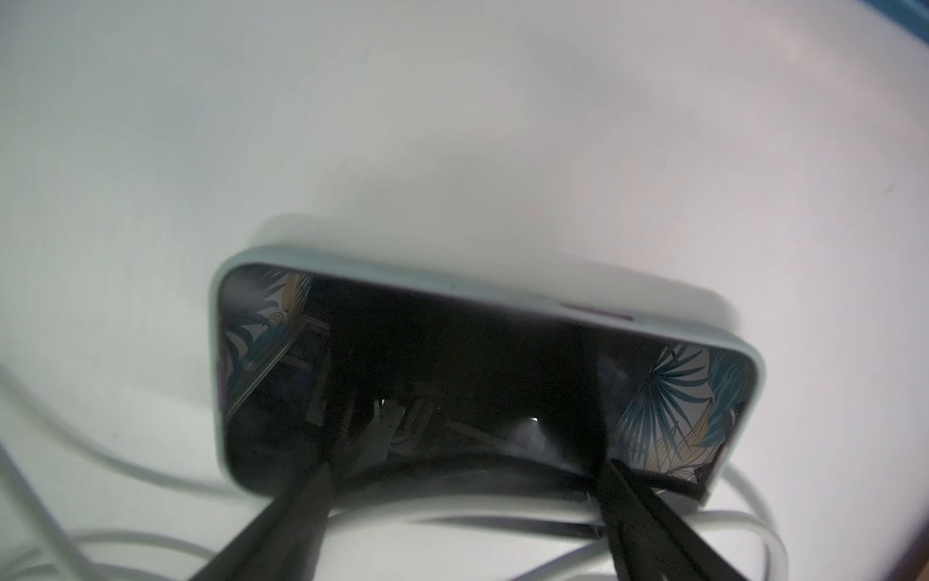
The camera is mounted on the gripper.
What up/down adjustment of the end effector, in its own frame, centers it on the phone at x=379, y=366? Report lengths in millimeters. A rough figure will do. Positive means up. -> 30
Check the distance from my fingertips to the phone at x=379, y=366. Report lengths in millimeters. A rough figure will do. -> 39
